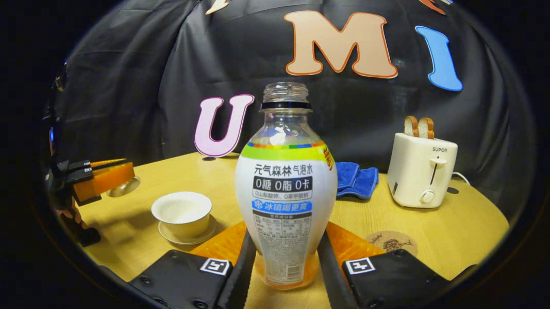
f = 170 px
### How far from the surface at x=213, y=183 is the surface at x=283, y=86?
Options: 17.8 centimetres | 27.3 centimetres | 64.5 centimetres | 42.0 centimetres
42.0 centimetres

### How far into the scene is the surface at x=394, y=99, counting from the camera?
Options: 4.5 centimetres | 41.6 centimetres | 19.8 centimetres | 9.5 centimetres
41.6 centimetres

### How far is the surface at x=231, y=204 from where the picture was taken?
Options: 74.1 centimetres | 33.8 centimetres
33.8 centimetres

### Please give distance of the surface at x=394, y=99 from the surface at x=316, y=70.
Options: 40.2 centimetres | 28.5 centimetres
28.5 centimetres

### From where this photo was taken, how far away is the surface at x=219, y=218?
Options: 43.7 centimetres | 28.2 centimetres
28.2 centimetres

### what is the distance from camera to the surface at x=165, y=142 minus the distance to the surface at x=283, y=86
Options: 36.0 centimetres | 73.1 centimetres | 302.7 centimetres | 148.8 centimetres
73.1 centimetres

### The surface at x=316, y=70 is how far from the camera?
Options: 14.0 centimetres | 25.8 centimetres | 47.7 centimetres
47.7 centimetres

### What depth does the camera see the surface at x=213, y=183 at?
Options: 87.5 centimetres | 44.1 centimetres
44.1 centimetres

